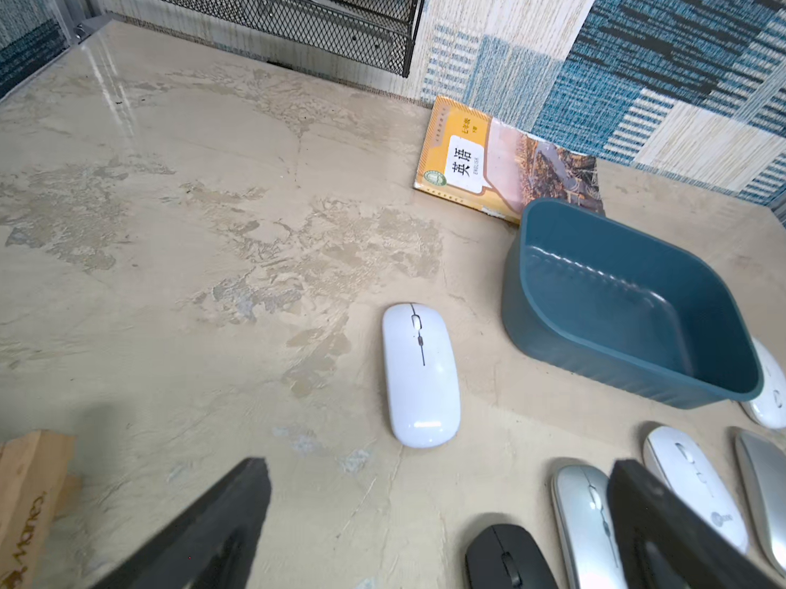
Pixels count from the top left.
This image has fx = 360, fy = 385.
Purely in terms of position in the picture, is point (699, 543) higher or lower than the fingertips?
lower
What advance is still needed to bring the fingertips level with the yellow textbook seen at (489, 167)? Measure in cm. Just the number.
41.4
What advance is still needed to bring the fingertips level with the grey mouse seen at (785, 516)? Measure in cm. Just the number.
12.4
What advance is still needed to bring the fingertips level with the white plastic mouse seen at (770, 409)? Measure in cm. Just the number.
20.9
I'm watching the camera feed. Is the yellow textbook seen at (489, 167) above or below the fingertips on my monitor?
above
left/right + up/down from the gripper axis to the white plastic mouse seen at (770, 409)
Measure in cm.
34.2 to the right, then 20.0 down
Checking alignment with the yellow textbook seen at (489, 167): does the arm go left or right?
right
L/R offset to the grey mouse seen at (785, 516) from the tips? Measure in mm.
296 to the right
